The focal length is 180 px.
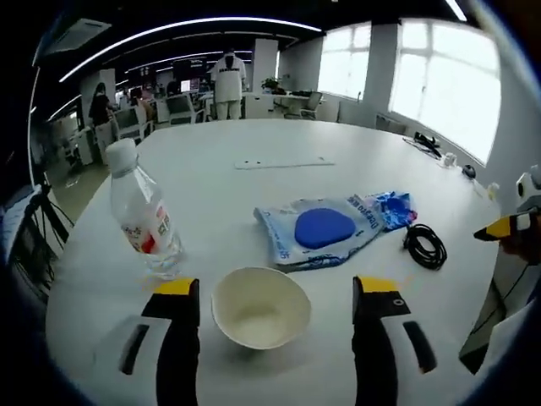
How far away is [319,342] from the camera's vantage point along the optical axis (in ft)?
0.483

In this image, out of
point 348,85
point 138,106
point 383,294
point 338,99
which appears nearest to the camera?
point 383,294

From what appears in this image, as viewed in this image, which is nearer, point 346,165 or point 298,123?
point 346,165

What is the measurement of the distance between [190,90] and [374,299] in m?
3.503

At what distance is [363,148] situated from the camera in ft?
2.240

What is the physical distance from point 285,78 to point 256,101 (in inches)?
157.94

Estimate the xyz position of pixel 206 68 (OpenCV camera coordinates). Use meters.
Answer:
(-1.195, -2.283, 2.284)

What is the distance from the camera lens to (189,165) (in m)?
0.447

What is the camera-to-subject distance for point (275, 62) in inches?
177.57

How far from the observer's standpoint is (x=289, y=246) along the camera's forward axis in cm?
24.2

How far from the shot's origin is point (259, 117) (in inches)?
116.49

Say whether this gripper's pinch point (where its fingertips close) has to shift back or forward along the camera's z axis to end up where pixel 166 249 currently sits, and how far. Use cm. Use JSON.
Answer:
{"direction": "forward", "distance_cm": 3.9}

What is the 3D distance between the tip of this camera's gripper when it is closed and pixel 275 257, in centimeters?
9.7

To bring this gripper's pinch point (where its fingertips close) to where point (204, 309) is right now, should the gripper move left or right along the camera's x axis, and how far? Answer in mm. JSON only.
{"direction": "left", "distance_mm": 82}

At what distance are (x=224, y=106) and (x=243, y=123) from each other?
194.0 centimetres

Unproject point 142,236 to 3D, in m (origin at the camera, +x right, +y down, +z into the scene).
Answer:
(-0.129, 0.034, 0.135)

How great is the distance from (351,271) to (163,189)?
405 millimetres

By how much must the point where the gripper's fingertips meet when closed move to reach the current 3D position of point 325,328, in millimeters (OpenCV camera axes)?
(60, 96, 36)

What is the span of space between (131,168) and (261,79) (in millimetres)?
6046

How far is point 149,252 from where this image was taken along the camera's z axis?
0.487 ft

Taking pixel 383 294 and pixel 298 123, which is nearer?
pixel 383 294

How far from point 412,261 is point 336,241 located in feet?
0.511

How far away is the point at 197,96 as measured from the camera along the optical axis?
2458 mm

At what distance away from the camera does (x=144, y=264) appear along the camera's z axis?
201 millimetres

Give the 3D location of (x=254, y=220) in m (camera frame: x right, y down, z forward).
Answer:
(-0.037, 0.032, 0.298)

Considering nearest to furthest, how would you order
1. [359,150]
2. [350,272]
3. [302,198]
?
[350,272] → [302,198] → [359,150]

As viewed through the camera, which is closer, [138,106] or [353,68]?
[138,106]
